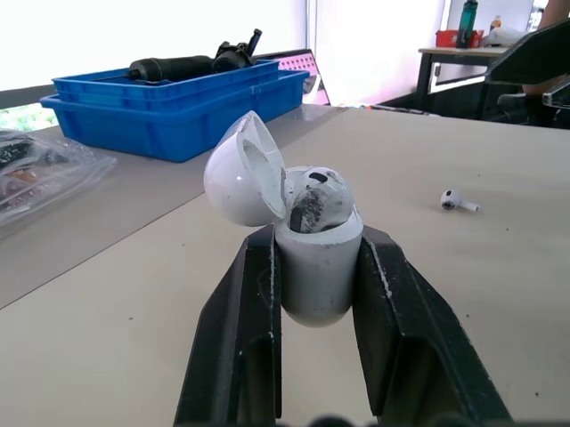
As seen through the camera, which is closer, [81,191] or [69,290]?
[69,290]

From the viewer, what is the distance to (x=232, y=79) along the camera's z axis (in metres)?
0.463

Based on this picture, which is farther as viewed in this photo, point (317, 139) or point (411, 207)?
point (317, 139)

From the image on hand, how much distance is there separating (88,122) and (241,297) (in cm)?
45.2

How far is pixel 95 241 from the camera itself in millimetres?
258

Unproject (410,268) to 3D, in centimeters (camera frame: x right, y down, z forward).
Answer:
(2.5, 1.1, 7.1)

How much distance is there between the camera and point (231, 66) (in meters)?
0.520

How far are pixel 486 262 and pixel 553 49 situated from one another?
130 mm

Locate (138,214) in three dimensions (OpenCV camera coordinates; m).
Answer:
(-0.126, 0.001, 0.294)

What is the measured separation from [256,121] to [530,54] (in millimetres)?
200

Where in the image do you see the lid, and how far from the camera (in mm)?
(232, 173), 67 mm

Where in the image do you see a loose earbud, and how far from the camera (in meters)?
(459,200), 0.288 meters

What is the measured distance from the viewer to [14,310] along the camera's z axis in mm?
194

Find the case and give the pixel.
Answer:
(316, 266)

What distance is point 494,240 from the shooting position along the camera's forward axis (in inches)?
9.70

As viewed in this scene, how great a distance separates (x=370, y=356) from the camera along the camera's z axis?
70mm

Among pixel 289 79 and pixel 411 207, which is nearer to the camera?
pixel 411 207

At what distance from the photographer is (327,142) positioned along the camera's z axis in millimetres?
462

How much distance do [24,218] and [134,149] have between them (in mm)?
161

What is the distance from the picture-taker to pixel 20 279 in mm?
219
